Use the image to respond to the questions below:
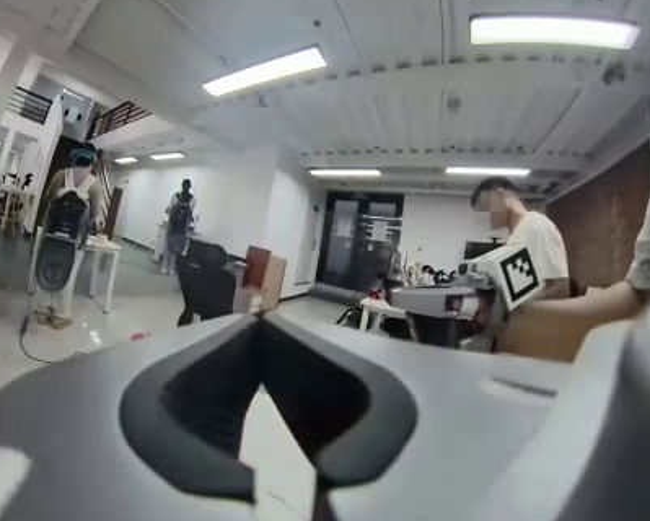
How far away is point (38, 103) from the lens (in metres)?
2.80

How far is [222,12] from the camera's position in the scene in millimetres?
1160

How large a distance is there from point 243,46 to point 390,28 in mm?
1328

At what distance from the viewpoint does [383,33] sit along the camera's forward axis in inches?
57.81

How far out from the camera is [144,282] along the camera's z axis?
125.93 inches

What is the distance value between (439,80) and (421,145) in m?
1.77

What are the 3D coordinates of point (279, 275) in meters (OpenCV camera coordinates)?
(-0.763, 0.280, 4.222)

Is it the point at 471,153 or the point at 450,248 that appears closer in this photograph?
the point at 471,153

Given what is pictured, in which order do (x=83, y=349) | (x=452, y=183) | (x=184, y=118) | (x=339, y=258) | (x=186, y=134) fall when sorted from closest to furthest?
(x=83, y=349), (x=184, y=118), (x=186, y=134), (x=452, y=183), (x=339, y=258)

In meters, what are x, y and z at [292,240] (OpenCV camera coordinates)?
(-0.633, -0.393, 4.872)

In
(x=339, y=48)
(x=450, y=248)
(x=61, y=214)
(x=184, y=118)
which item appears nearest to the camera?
(x=61, y=214)

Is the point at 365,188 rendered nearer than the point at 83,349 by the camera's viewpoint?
No

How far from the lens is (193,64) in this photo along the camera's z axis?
1.78 metres

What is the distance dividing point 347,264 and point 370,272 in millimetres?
561

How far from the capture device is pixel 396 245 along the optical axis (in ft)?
18.81

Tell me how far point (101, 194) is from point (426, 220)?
226.33 inches

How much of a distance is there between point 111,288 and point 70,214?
1.09 meters

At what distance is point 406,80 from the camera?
6.246 feet

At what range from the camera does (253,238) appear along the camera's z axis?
3978mm

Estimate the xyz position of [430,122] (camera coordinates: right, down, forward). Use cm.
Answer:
(145.1, -164.9, 283.4)

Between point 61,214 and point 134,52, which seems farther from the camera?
point 134,52

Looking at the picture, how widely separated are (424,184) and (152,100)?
5.24 metres

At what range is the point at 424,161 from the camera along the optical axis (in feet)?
12.36
